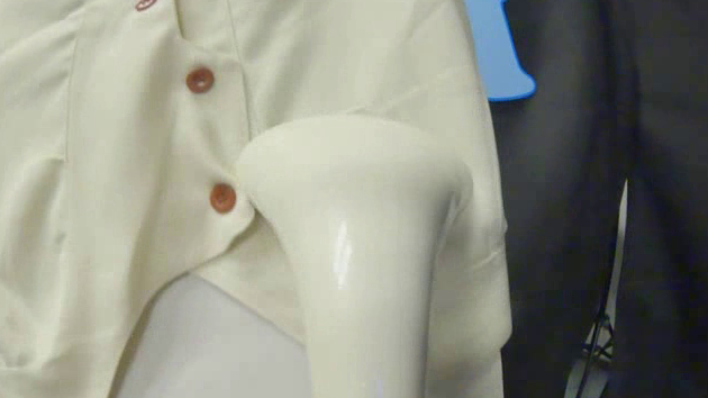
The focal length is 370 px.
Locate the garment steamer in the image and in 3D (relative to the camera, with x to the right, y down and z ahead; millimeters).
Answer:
(360,290), at (2, 31, 105)

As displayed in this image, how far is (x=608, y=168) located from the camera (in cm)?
67.1

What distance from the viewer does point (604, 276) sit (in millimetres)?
773

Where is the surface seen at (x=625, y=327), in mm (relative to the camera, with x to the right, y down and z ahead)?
(725, 356, 725)

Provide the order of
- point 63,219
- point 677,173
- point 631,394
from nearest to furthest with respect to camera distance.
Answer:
point 63,219, point 677,173, point 631,394

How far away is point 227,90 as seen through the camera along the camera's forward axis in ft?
0.595

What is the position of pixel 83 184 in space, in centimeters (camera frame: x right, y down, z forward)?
(-14.4, -1.6, 15.9)

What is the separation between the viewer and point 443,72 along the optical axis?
0.673 feet

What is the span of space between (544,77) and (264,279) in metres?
0.659

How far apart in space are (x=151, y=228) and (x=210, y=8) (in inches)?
5.85

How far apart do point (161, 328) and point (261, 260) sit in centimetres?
7.2

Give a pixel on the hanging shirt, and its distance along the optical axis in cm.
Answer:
(96, 121), 16.3 cm

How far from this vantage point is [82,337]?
0.150 meters

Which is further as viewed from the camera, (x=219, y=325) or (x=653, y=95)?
(x=653, y=95)

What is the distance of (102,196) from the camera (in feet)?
0.523

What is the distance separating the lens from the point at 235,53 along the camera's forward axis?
0.183 metres

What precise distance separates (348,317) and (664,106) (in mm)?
833

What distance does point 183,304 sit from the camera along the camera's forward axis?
0.556ft

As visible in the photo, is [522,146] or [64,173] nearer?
[64,173]
